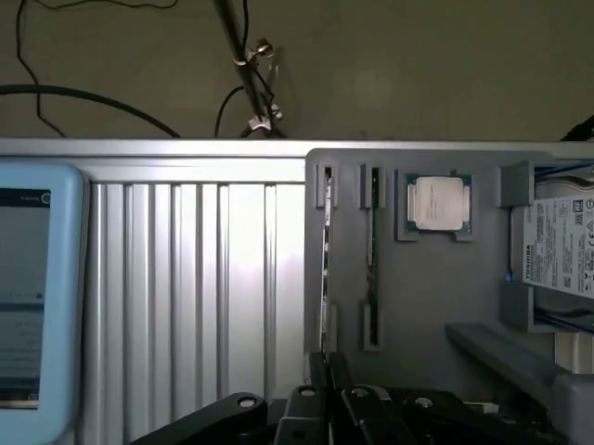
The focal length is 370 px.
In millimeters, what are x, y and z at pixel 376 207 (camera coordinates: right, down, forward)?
(61, -15, 281)

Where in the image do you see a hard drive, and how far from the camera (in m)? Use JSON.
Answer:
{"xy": [562, 249], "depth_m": 0.237}

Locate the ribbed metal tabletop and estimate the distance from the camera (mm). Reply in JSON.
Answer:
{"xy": [196, 277], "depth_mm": 306}

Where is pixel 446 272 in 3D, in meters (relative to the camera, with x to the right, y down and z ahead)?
(0.124, 0.037, 0.300)

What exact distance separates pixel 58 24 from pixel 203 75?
0.500 metres

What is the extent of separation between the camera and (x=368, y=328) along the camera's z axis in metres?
0.283

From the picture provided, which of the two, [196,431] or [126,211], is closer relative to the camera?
[196,431]

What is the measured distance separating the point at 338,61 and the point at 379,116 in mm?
222

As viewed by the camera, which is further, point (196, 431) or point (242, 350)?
point (242, 350)

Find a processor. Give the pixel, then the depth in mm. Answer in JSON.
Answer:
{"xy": [437, 202], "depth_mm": 286}

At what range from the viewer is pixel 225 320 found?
1.009 ft

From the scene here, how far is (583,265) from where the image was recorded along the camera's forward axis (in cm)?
22.0

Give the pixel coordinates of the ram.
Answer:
(327, 249)

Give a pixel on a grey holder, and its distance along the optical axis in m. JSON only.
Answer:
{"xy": [418, 298], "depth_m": 0.299}

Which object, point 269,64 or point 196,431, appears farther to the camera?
point 269,64

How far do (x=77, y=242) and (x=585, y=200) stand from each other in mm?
347

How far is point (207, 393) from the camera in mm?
304

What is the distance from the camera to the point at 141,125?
1.168m

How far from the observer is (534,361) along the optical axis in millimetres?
205

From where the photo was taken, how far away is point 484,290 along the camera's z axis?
30.0cm

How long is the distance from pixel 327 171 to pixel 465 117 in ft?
3.588

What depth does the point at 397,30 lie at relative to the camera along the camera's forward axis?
3.903 ft
